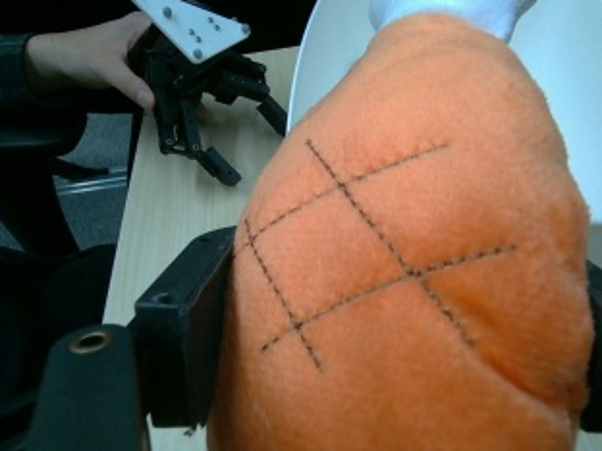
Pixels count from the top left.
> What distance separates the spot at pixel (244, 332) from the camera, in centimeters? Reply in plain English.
Relative to the camera, the spot at pixel (244, 332) sits at a depth of 7.4 centimeters.
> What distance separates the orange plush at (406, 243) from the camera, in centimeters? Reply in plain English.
Relative to the camera, the orange plush at (406, 243) sits at a depth of 5.8 centimeters.
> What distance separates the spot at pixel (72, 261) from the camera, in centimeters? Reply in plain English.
Relative to the camera, the spot at pixel (72, 261) sits at a depth of 46.7 centimeters.
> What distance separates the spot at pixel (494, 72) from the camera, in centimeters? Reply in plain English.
Relative to the camera, the spot at pixel (494, 72) sits at a depth of 6.4 centimeters.
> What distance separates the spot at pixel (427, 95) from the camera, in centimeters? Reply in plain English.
Relative to the camera, the spot at pixel (427, 95) sits at a depth of 6.3 centimeters.
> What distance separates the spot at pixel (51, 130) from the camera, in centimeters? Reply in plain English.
Relative to the camera, the spot at pixel (51, 130) sits at a depth of 44.4 centimeters.
